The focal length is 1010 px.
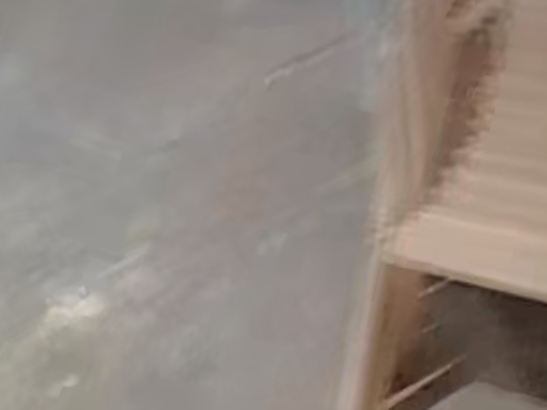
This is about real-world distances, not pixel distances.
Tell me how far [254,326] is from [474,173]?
1.571ft

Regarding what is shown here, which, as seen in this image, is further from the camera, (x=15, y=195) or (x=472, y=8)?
(x=15, y=195)

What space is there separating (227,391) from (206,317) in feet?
0.42

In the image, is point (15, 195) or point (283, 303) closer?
point (283, 303)

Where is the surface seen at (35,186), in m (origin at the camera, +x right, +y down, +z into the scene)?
(-0.502, -0.042, 2.216)

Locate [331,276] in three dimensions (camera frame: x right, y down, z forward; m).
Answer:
(0.103, 0.124, 1.776)

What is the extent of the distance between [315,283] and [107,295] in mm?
483

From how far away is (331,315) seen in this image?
5.755ft

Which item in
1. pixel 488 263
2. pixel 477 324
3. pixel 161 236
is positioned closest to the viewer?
pixel 488 263

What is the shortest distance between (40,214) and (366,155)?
0.69 meters

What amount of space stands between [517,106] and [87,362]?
883mm

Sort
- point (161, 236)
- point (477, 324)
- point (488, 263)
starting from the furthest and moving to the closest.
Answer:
point (161, 236)
point (477, 324)
point (488, 263)

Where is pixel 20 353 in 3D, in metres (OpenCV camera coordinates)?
(-0.451, 0.266, 1.897)

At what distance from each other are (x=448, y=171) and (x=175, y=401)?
0.62m

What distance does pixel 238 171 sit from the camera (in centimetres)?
213.9

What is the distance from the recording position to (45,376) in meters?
1.86

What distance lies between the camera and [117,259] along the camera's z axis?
82.34 inches

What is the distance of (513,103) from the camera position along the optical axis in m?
1.58

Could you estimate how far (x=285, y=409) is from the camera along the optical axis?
1.75m

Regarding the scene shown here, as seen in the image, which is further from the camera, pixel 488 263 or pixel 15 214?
pixel 15 214

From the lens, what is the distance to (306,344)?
68.63 inches

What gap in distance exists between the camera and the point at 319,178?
212.2 centimetres

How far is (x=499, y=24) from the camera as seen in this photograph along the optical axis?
5.724ft
